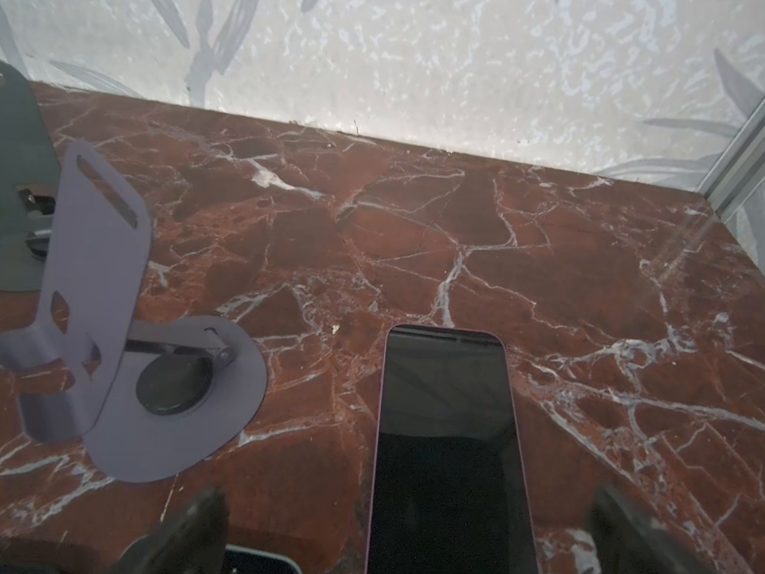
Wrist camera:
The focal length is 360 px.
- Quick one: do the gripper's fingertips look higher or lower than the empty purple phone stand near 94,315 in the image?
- The gripper's fingertips are lower in the image.
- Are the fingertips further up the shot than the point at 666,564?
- Yes.
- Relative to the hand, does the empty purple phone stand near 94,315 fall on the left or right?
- Confirmed: left.
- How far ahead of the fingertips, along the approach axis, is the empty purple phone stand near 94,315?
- Estimated 4.5 centimetres.
